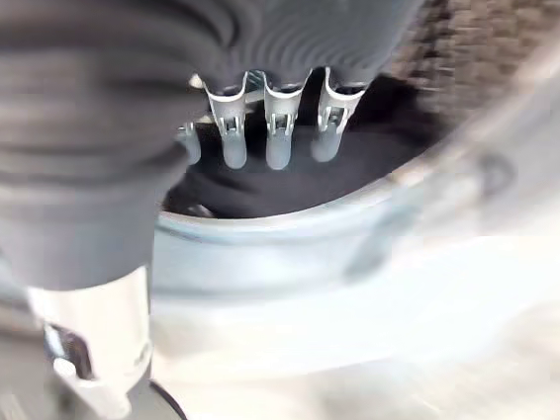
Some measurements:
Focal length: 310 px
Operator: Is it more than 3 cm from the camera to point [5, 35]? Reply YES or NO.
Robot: YES
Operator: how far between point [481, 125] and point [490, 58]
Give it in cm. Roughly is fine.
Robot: It comes to 3 cm.
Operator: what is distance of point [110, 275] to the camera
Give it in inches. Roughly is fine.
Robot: 3 in from the camera.
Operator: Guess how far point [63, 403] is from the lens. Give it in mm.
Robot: Somewhere near 129 mm.
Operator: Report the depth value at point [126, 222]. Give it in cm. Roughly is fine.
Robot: It's about 6 cm away.
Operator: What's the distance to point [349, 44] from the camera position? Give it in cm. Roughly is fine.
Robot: The depth is 9 cm.
